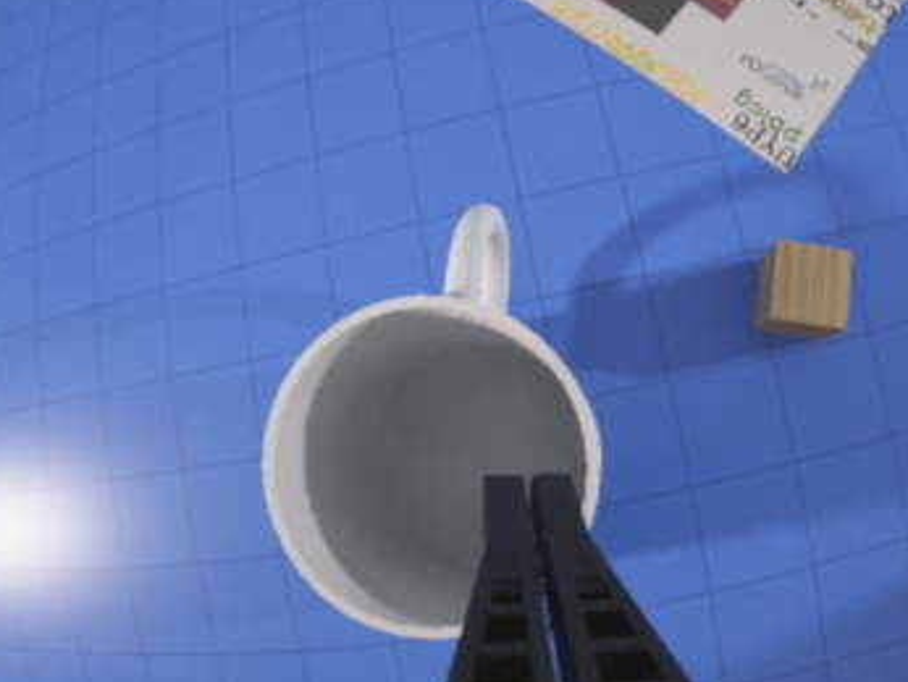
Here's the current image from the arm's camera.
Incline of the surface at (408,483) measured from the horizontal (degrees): 0 degrees
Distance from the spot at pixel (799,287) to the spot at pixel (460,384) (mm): 129 mm
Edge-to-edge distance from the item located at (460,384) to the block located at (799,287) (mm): 69 mm
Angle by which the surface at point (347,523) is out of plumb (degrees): 0 degrees
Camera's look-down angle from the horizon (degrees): 76 degrees
